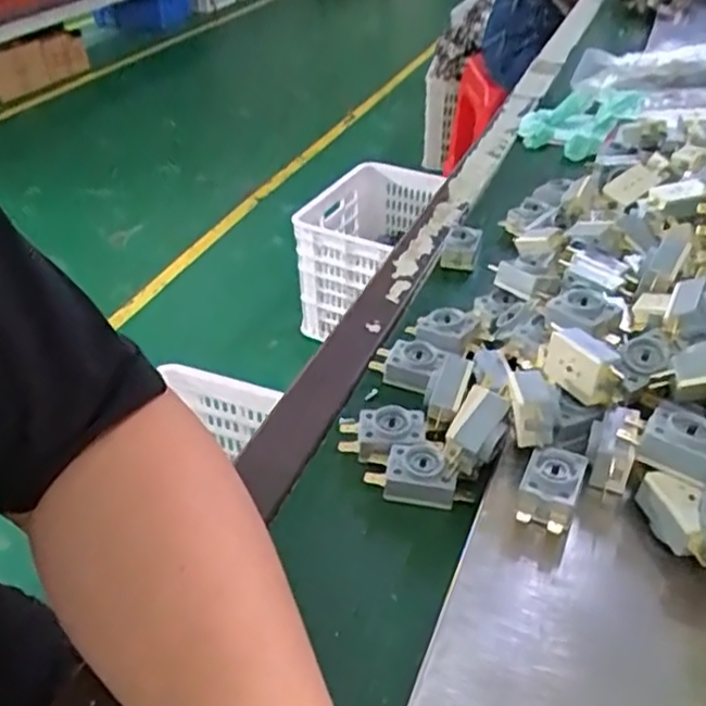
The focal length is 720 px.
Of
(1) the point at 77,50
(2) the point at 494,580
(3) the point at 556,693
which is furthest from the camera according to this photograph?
(1) the point at 77,50

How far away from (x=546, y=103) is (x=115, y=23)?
1.954 feet

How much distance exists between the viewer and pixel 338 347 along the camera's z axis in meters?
0.488

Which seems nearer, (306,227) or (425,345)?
(425,345)

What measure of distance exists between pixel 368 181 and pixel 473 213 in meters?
1.480

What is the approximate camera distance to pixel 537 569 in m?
0.320

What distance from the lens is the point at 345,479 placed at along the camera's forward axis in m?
0.400

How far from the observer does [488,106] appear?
75.82 inches

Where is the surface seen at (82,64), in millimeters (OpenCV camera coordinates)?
(-210, -223, 557)

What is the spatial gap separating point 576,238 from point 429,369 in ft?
0.511

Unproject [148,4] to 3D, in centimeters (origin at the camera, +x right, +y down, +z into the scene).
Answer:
(-14.1, -24.0, 49.5)

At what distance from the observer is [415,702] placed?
275mm

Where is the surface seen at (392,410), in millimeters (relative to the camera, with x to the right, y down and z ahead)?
(23, 32, 410)

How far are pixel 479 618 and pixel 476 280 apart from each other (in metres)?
0.322

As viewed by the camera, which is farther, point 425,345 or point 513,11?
point 513,11

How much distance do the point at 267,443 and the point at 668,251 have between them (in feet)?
0.955

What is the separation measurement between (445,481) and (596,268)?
19.8cm

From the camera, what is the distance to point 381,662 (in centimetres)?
33.4

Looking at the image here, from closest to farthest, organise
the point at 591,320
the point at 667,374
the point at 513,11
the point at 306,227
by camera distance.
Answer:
the point at 667,374 < the point at 591,320 < the point at 513,11 < the point at 306,227

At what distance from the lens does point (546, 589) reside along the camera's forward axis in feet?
1.028

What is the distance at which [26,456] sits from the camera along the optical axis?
0.987 feet

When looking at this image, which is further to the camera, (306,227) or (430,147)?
(430,147)

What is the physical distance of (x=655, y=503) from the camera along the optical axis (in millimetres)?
330
